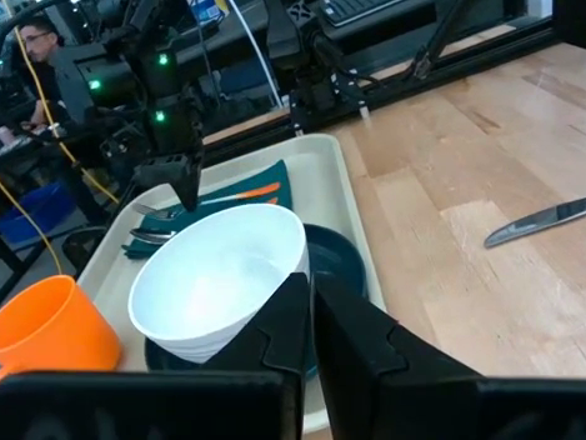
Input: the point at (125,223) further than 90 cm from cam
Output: No.
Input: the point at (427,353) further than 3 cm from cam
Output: Yes.
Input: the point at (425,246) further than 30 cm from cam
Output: Yes.
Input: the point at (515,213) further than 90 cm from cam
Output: No.
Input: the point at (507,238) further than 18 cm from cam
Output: Yes.
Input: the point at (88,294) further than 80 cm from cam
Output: No.
